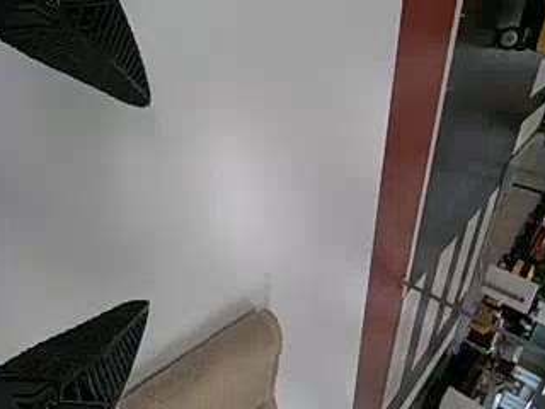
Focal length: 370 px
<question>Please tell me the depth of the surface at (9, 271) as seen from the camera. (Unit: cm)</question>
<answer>about 22.7 cm</answer>
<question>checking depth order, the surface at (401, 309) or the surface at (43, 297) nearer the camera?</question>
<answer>the surface at (43, 297)</answer>
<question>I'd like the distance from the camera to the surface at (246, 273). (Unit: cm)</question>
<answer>about 39.0 cm</answer>
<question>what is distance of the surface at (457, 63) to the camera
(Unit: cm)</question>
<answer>about 275.3 cm</answer>
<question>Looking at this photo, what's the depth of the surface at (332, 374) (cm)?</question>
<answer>about 67.9 cm</answer>
